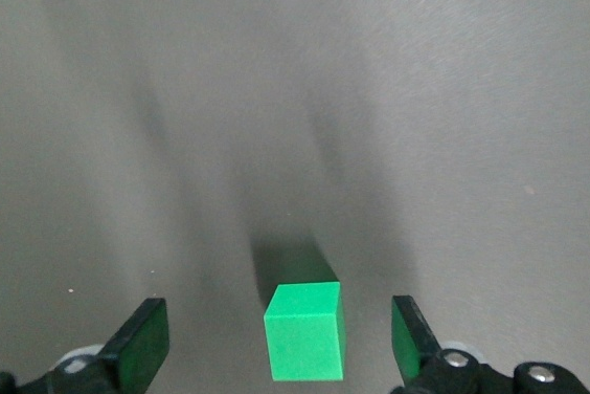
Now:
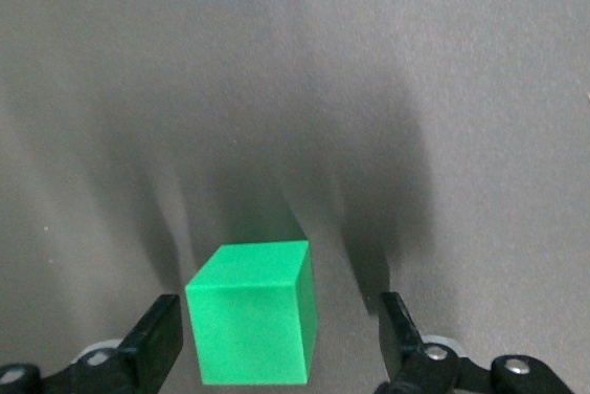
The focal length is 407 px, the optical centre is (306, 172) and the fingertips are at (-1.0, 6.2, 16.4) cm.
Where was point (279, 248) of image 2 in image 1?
[320, 288]
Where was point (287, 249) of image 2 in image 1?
[325, 288]
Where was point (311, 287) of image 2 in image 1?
[342, 314]
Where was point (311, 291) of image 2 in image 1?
[342, 317]
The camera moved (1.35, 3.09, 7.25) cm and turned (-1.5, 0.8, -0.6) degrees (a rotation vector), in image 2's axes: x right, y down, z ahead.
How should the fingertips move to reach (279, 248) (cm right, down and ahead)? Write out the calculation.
In image 1: (320, 288)
Lens distortion: small
Without the rotation = (320, 288) rotated by (1.5, -0.8, 0.6) degrees = (313, 277)
Disparity in x = 313 - 279 = 34 px
Pixels from centre = 313 - 306 = 7 px
Depth = (focal length * move right - pixels from centre * move ahead) / disparity = (407 * 1.35 - 7 * 7.25) / 34 = (549.45 - 50.75) / 34 = 498.7 / 34 = 14.7 cm
Right of the camera = (x - centre x) * depth / focal length = (279 - 306) * 14.7 / 407 = -1.0 cm
Down from the camera = (y - centre y) * depth / focal length = (248 - 172) * 14.7 / 407 = 2.7 cm
From the fingertips = (right, down, depth) - fingertips = (-1.0, 2.7, 14.7) - (-1.0, 6.2, 16.4) = (0.0, -3.5, -1.7) cm
Between the fingers? no
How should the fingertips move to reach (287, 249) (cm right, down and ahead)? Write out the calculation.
In image 1: (325, 288)
Lens distortion: small
Without the rotation = (325, 288) rotated by (1.5, -0.8, 0.6) degrees = (318, 277)
Disparity in x = 318 - 287 = 31 px
Pixels from centre = 318 - 306 = 12 px
Depth = (focal length * move right - pixels from centre * move ahead) / disparity = (407 * 1.35 - 12 * 7.25) / 31 = (549.45 - 87) / 31 = 462.45 / 31 = 14.9 cm
Right of the camera = (x - centre x) * depth / focal length = (287 - 306) * 14.9 / 407 = -0.7 cm
Down from the camera = (y - centre y) * depth / focal length = (249 - 172) * 14.9 / 407 = 2.8 cm
From the fingertips = (right, down, depth) - fingertips = (-0.7, 2.8, 14.9) - (-1.0, 6.2, 16.4) = (0.3, -3.4, -1.5) cm
Between the fingers? no
